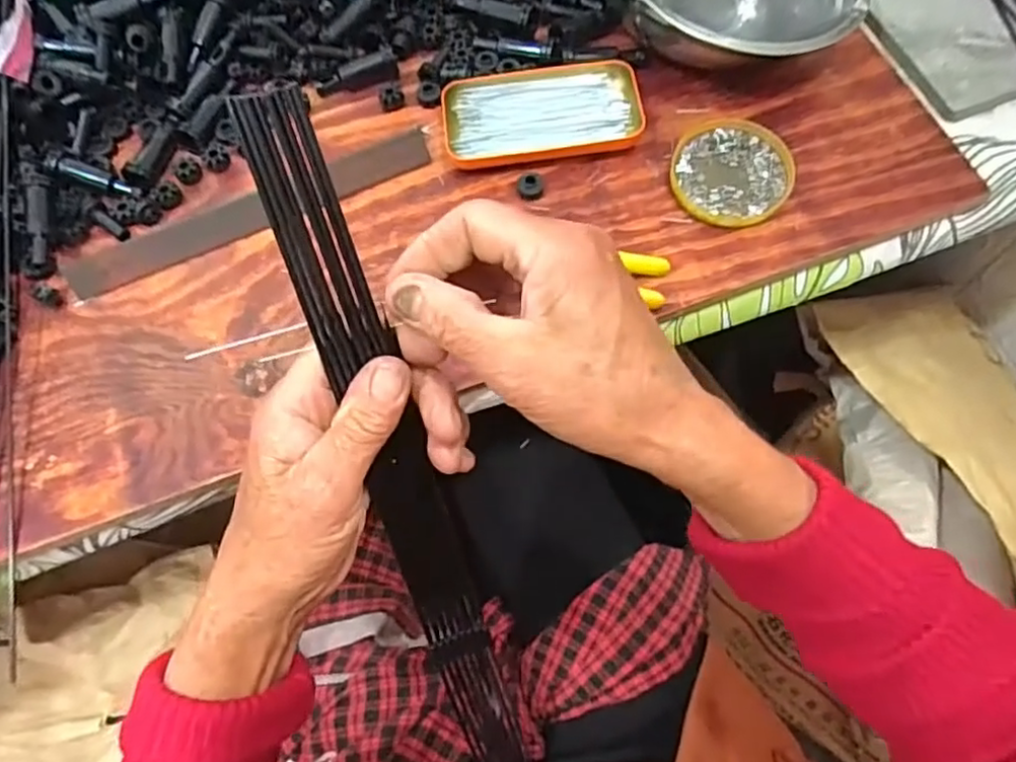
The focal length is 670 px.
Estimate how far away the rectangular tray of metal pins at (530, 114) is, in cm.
50.6
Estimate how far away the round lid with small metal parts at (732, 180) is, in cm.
48.7
